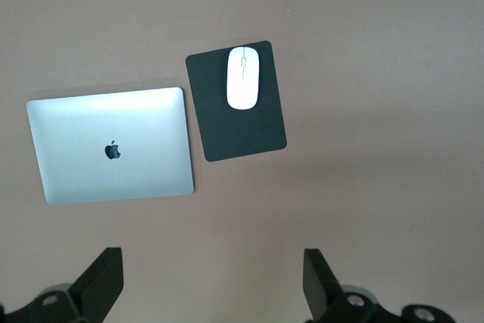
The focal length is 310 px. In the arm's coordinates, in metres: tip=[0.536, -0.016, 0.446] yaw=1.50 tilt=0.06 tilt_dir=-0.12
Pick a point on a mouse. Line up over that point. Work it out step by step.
Mouse: at (242, 81)
Going straight down, the gripper lands at: (227, 145)
Offset right in the image ~ 0.030 m
Offset up in the image ~ 0.121 m
Image right, in the arm's axes = (cos(yaw), sin(yaw)) = (cos(1.50), sin(1.50)) = (0.071, 0.997)
Image up, in the arm's axes = (-sin(yaw), cos(yaw)) = (-0.997, 0.071)
Move = offset right * image right + offset up * image up = 0.030 * (0.071, 0.997) + 0.121 * (-0.997, 0.071) = (-0.119, 0.039) m
Target = tip + move = (0.536, -0.016) + (-0.119, 0.039) = (0.417, 0.023) m
Length of the move = sqrt((-0.119)**2 + 0.039**2) = 0.125 m
Already lined up (within 0.02 m)? 0.125 >= 0.02, so no
